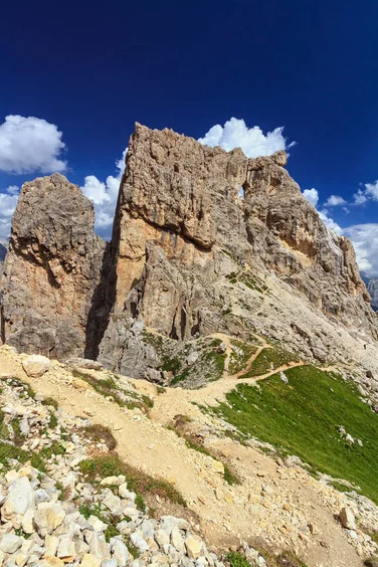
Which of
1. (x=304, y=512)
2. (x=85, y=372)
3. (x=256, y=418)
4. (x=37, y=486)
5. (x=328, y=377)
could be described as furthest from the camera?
(x=328, y=377)

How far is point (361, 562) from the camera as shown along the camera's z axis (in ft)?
48.9

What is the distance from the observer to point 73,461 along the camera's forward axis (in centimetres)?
1312

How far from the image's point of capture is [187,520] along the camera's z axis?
498 inches

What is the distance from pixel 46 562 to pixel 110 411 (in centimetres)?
1232

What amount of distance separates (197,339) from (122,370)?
50.1ft

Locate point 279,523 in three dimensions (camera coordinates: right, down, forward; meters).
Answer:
(4.41, 11.72, 14.97)

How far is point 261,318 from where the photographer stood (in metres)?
78.6

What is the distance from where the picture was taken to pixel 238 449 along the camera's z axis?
22371mm

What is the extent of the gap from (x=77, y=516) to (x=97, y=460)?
404 centimetres

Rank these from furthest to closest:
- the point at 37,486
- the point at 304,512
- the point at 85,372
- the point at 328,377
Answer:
the point at 328,377
the point at 85,372
the point at 304,512
the point at 37,486

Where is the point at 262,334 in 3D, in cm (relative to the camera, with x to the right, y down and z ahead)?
(1691, 1203, 7048)

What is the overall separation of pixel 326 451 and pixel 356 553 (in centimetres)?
2225

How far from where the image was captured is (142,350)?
58656 mm

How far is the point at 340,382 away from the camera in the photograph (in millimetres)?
59569

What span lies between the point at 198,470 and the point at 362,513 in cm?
1143

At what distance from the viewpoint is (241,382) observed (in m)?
43.8

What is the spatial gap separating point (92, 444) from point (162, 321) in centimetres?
5440

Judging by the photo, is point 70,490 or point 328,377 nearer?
point 70,490

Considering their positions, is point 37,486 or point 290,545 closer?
point 37,486

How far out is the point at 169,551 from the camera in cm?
1008

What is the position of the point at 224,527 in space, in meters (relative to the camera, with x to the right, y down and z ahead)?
(1.53, 10.54, 13.22)

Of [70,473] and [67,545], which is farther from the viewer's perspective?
[70,473]
